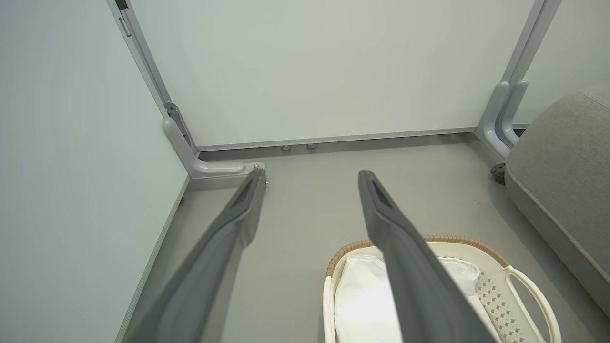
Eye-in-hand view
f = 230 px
| more remote of the spot at x=476, y=184 and the spot at x=350, y=318 | the spot at x=476, y=184 |
| range to the spot at x=469, y=134 | 33 in |
| the spot at x=125, y=146 ↔ the spot at x=100, y=150 distance | 2 in |
| extra camera distance the spot at x=100, y=150 compared to the spot at x=393, y=255 | 11 in |
| lens-to-spot at x=504, y=41 distance | 23 in |
| sensor-to-spot at x=125, y=146 distance | 16 in |
